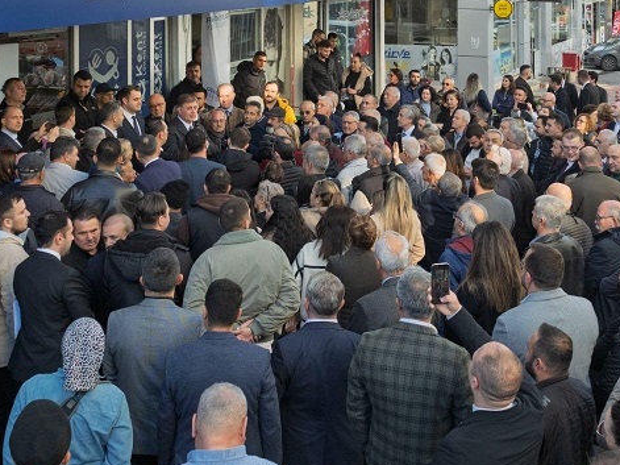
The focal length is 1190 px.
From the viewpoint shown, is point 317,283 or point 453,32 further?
point 453,32

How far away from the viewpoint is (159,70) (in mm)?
16916

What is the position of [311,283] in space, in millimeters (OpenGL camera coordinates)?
(8, -278, -6484)

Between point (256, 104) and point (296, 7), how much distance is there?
333 inches

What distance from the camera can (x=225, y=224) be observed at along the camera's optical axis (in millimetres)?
7372

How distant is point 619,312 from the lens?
718cm

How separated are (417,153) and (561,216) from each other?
2983 mm

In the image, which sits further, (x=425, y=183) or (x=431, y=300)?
(x=425, y=183)

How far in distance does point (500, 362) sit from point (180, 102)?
7493 millimetres

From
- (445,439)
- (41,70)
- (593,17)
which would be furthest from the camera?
(593,17)

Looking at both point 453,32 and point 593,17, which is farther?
point 593,17

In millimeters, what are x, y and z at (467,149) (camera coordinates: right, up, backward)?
(1749, 918, -13164)

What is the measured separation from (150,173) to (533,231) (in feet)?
11.8

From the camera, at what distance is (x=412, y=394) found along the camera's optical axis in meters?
5.94

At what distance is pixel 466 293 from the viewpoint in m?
7.42

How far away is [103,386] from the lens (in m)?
5.61

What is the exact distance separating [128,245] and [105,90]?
6015mm

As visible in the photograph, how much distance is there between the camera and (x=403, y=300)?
240 inches

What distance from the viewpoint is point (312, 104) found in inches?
554

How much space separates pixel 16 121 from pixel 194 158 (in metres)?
1.80

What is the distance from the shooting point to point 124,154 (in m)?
8.99

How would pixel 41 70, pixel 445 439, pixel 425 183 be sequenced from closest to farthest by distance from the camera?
pixel 445 439
pixel 425 183
pixel 41 70

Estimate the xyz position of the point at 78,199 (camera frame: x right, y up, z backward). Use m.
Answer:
(-1.60, 0.23, -8.34)
